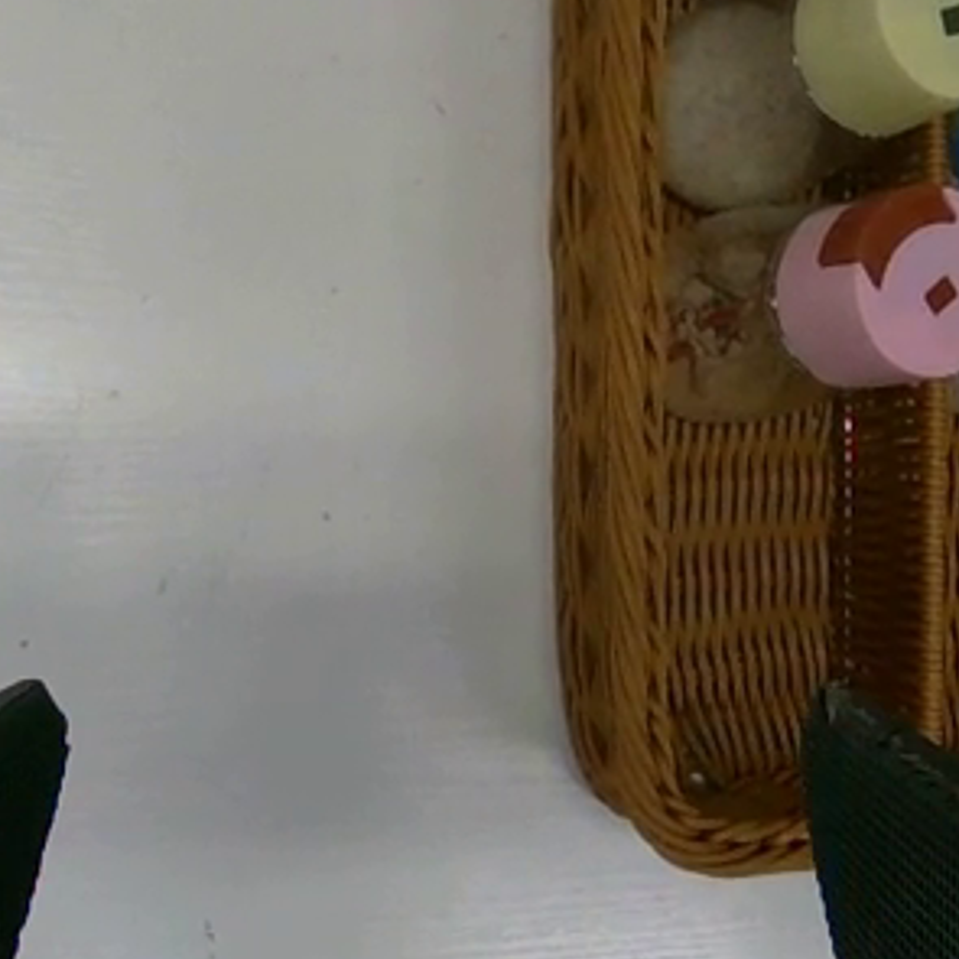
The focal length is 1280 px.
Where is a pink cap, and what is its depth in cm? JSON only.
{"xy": [892, 287], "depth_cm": 30.0}
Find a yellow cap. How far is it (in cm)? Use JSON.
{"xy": [911, 21], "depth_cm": 30.0}
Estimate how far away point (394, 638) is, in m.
0.38
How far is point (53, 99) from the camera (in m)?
0.34
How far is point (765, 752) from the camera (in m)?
0.42
